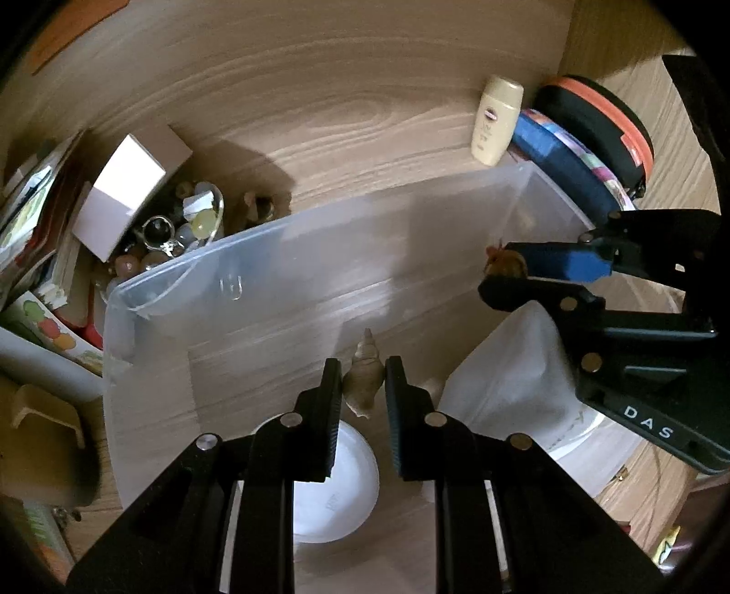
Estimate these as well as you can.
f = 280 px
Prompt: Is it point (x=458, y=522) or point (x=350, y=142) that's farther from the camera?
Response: Point (x=350, y=142).

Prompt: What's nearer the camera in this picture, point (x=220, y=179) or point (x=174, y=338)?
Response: Point (x=174, y=338).

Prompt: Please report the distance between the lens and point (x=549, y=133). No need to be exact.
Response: 202 millimeters.

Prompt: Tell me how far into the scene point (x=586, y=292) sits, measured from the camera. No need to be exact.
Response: 83 millimeters.

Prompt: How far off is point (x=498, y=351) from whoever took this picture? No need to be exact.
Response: 98 millimeters.

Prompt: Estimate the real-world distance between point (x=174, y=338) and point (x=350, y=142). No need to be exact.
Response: 217 millimeters.

